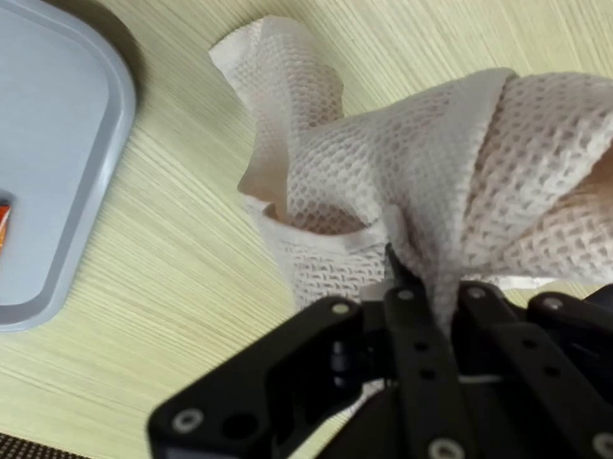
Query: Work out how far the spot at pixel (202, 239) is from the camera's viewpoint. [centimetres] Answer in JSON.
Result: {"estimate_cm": 43.8}
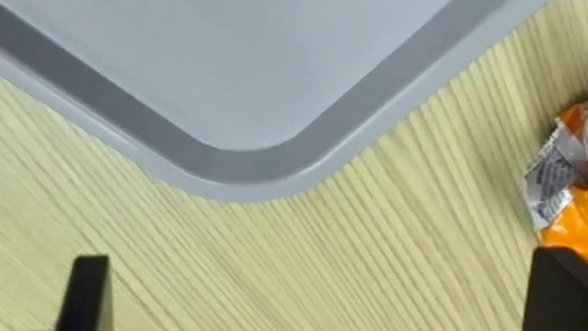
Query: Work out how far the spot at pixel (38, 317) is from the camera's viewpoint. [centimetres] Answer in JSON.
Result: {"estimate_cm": 43.4}
